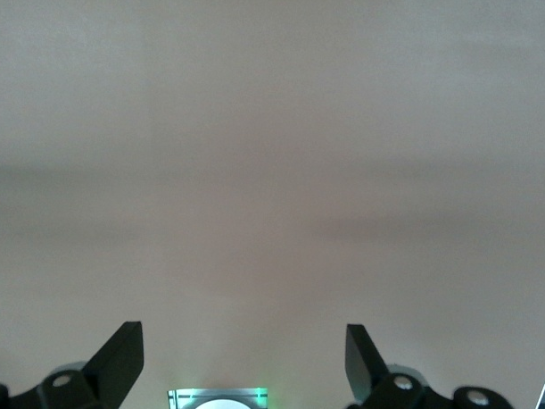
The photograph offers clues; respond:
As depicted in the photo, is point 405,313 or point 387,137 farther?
point 405,313

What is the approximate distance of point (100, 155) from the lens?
1.697 feet

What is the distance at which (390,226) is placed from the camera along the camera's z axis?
570mm

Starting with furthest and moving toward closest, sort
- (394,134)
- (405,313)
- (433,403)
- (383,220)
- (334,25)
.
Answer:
(405,313) → (383,220) → (394,134) → (334,25) → (433,403)

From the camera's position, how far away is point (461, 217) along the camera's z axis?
570 mm

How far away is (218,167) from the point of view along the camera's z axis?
529mm

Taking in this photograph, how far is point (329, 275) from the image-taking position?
598 mm

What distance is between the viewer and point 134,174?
20.79 inches

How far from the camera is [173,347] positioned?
0.638 meters

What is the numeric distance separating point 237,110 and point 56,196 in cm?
31.5

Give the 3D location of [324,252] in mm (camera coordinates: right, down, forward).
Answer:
(87, 80, 582)

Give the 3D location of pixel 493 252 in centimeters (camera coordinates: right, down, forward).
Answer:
(38.3, 8.3, 59.4)

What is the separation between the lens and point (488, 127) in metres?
0.522

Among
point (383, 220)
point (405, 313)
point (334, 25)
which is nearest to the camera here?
point (334, 25)

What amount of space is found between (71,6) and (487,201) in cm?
67.7

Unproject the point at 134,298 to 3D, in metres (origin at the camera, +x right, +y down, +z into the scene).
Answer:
(-0.243, 0.165, 0.601)

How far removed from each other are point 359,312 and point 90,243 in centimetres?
47.9

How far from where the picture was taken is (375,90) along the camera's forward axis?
499mm

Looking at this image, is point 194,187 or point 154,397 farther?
point 154,397

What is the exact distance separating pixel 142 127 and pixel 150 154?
42 mm

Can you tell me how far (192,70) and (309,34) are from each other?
0.169 meters

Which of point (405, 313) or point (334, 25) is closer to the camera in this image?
point (334, 25)

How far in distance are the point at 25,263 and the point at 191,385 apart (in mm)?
375
